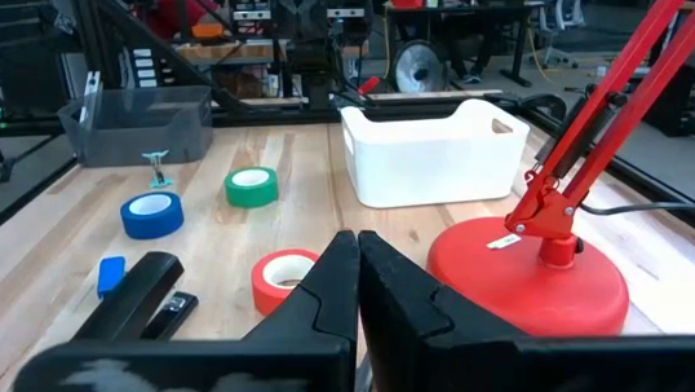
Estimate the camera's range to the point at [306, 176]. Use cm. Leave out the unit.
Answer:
54.9
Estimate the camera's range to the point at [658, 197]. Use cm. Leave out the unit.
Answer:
47.7
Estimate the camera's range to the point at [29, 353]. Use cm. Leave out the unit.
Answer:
29.2
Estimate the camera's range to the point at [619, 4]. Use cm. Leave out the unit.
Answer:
466.2
